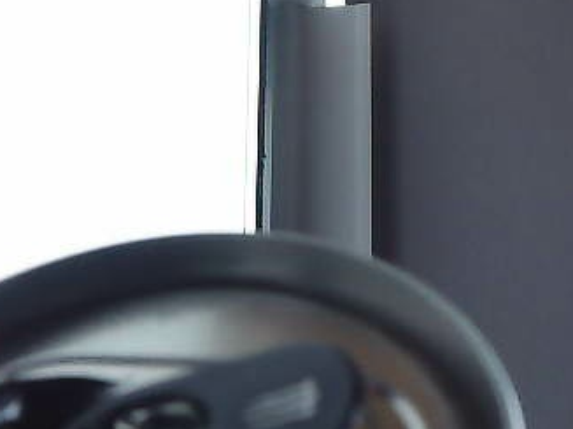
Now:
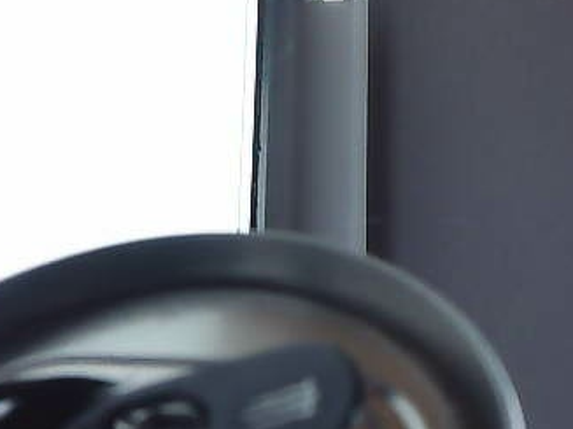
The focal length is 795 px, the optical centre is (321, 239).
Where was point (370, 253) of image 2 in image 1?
[374, 254]
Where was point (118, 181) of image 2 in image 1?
[122, 188]
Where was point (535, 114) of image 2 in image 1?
[539, 116]
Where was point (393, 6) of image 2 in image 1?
[395, 10]
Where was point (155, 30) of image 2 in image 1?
[157, 37]
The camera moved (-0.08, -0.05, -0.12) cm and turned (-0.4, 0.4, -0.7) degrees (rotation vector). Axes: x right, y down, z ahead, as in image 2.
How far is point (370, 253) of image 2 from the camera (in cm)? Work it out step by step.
Match in image 1: (374, 254)
Lens distortion: small
Without the rotation = (374, 254) rotated by (0.4, -0.4, 0.7) degrees = (368, 249)
Disparity in y = 249 - 253 = -4 px, too small to triangulate
Depth ≈ 58.6 cm
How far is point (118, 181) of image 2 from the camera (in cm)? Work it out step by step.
Match in image 1: (122, 188)
Lens distortion: small
Without the rotation = (122, 188) rotated by (0.4, -0.4, 0.7) degrees = (117, 180)
Disparity in x = 117 - 118 = -1 px, too small to triangulate
Depth ≈ 36.2 cm
